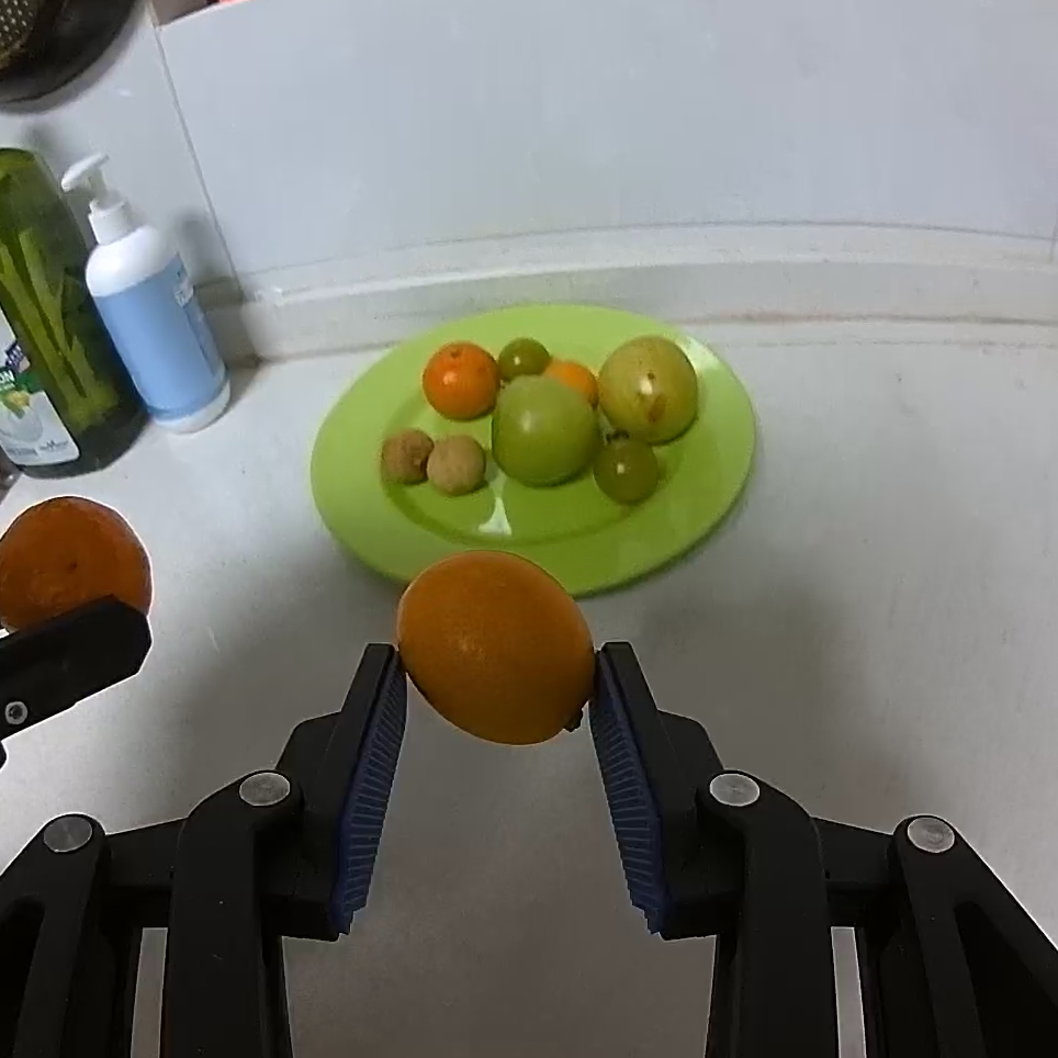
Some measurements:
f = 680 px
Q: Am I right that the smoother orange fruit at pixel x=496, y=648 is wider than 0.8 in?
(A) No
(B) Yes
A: (B) Yes
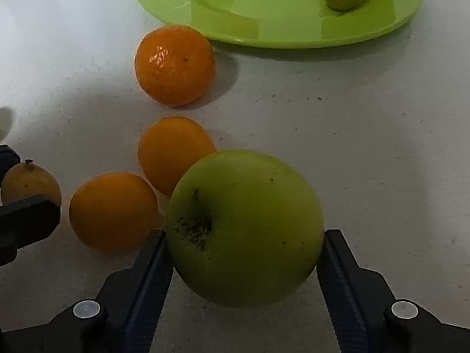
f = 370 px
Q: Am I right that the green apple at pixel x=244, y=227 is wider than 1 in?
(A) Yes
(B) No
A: (A) Yes
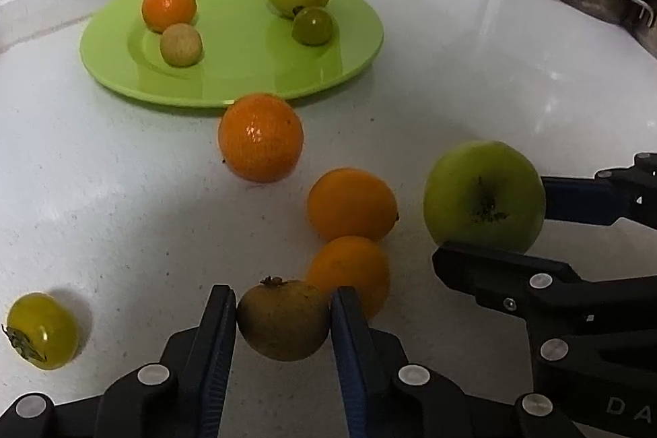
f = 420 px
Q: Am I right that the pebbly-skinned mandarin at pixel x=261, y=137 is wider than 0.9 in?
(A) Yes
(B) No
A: (A) Yes
